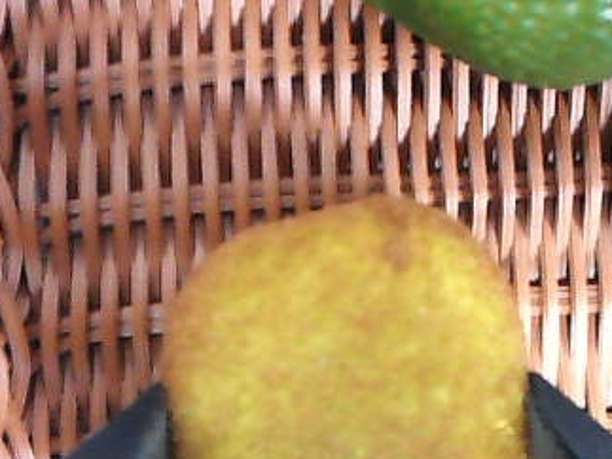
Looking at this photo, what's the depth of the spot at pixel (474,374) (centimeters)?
11.4 cm
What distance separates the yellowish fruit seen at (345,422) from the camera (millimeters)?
113 mm
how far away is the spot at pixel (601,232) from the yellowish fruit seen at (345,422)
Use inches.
2.7 in
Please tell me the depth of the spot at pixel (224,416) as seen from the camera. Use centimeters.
11.3 cm
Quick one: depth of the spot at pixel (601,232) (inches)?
6.1 in
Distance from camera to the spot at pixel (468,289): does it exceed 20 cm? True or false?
false
